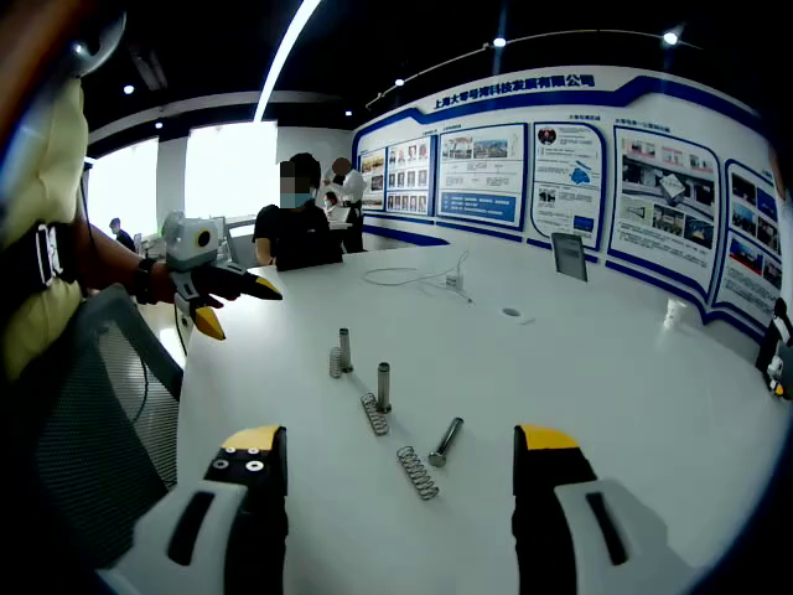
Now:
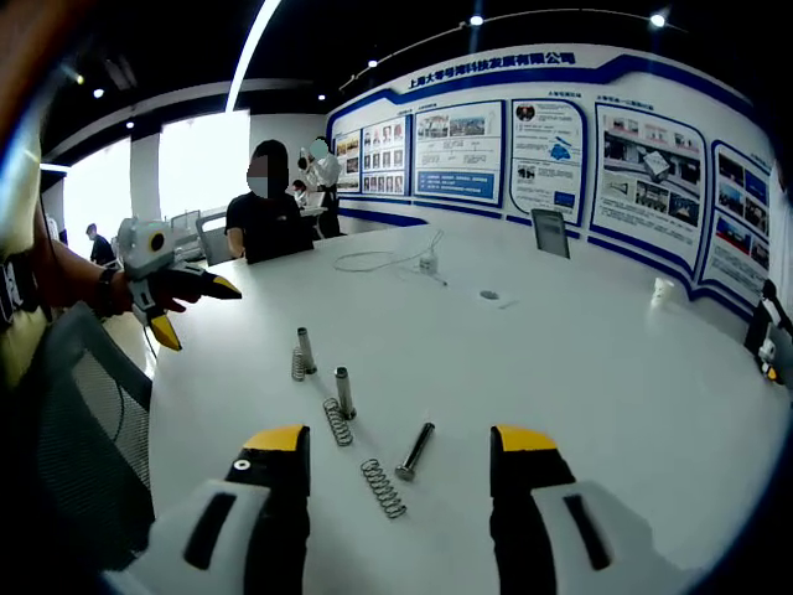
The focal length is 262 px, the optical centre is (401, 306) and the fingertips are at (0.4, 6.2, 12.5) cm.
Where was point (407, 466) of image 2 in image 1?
[439, 453]
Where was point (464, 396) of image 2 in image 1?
[488, 398]
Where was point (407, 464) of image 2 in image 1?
[439, 452]
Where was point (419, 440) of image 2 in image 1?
[449, 432]
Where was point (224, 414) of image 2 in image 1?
[261, 404]
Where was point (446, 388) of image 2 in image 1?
[473, 390]
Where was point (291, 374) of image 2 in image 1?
[329, 372]
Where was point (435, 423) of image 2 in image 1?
[463, 418]
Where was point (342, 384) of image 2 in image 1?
[382, 379]
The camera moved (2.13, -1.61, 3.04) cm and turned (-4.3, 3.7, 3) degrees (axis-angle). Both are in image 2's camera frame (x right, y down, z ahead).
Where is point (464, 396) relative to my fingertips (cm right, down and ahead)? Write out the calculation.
Match in image 1: (488, 398)
Lens distortion: too large to triangulate
Estimated depth ~ 26.4 cm
Right of the camera ~ 6.8 cm
Down from the camera ~ 9.7 cm
From the fingertips = (right, down, depth) - fingertips = (6.8, 9.7, 26.4) - (0.4, 6.2, 12.5) = (6.4, 3.5, 13.9) cm
Would closing now pinch that exact spot? no
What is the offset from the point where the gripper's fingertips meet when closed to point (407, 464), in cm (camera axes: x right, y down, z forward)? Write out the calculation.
Match in image 1: (439, 452)
Lens distortion: too large to triangulate
Estimated depth ~ 18.0 cm
Right of the camera ~ 0.5 cm
Down from the camera ~ 12.5 cm
From the fingertips = (right, down, depth) - fingertips = (0.5, 12.5, 18.0) - (0.4, 6.2, 12.5) = (0.1, 6.3, 5.5) cm
Would closing now pinch that exact spot? no
